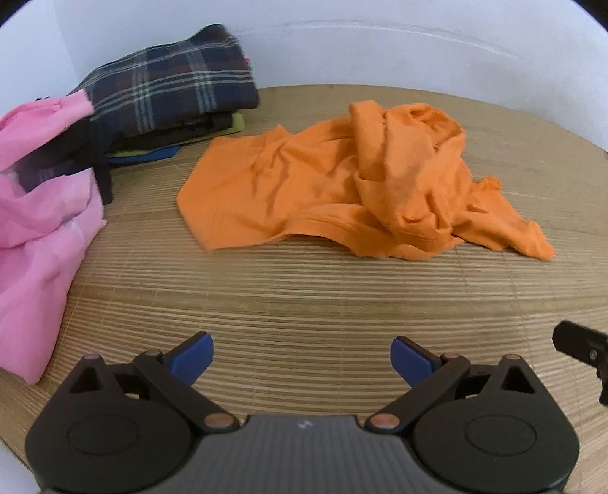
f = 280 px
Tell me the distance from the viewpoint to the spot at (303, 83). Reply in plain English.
Somewhere near 578 mm.

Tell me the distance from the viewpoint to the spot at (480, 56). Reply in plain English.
Somewhere near 451 mm.

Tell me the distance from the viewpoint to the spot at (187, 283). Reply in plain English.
Somewhere near 289 mm.

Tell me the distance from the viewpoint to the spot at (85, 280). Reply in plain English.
Somewhere near 296 mm.

